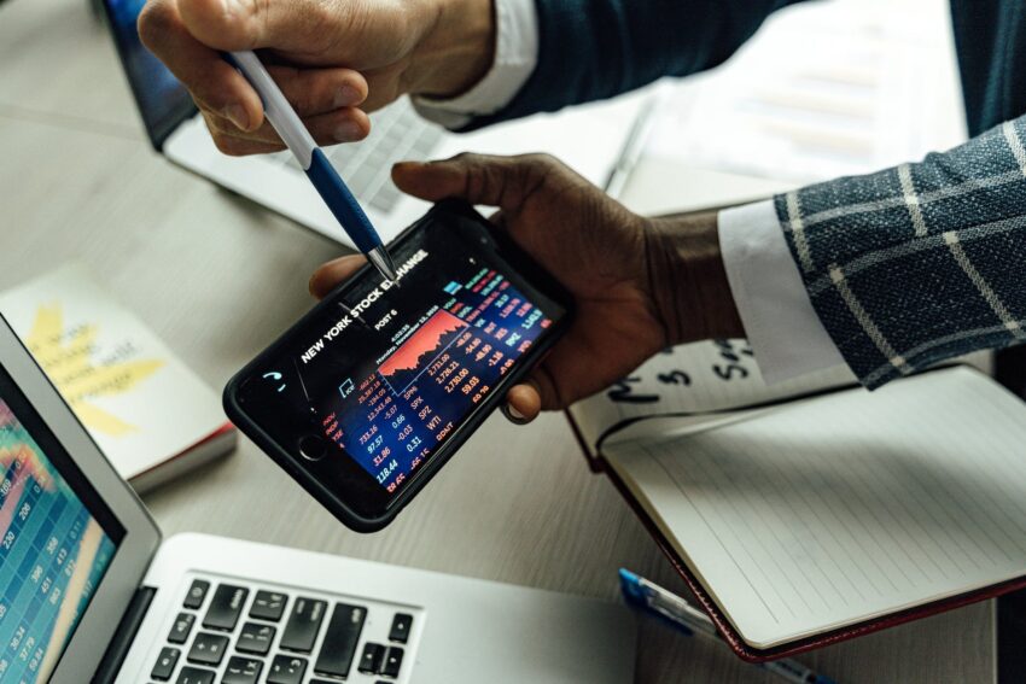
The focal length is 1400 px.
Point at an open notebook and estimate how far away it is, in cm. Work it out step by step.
Pixel: (820, 491)
Edge pixels: (592, 455), (1022, 524)
Apparent size = √((1022 − 592)² + (524 − 455)²) = 436 px
True size ≈ 19.6 cm
Depth = focal length × true size ÷ apparent size = 1400 × 19.6 ÷ 436 = 62.9 cm
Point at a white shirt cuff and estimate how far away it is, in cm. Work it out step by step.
Pixel: (771, 294)
Edge pixels: (738, 208), (803, 374)
Apparent size = √((803 − 738)² + (374 − 208)²) = 178 px
True size ≈ 8.6 cm
Depth = focal length × true size ÷ apparent size = 1400 × 8.6 ÷ 178 = 67.6 cm
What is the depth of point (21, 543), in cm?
54.1
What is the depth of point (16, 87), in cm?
90.1
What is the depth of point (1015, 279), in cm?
62.1
